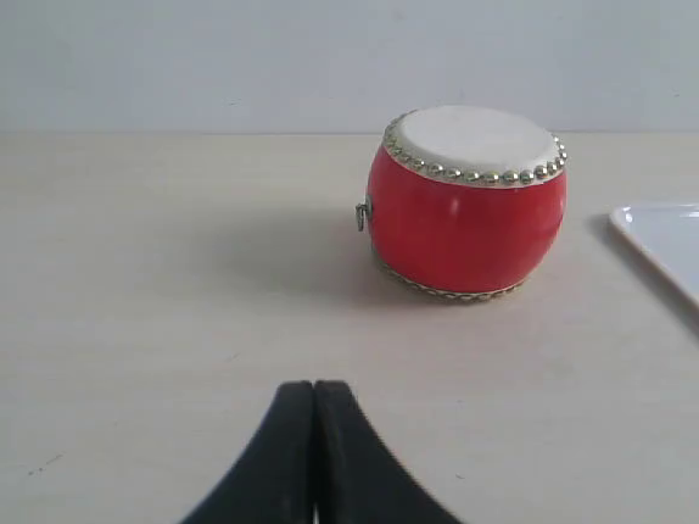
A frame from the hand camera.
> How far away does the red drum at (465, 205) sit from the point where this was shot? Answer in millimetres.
376 millimetres.
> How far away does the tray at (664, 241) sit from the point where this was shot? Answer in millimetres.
498 millimetres.
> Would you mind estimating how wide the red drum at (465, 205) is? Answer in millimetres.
134 millimetres.
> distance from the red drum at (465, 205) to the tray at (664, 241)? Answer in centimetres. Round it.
23 centimetres.
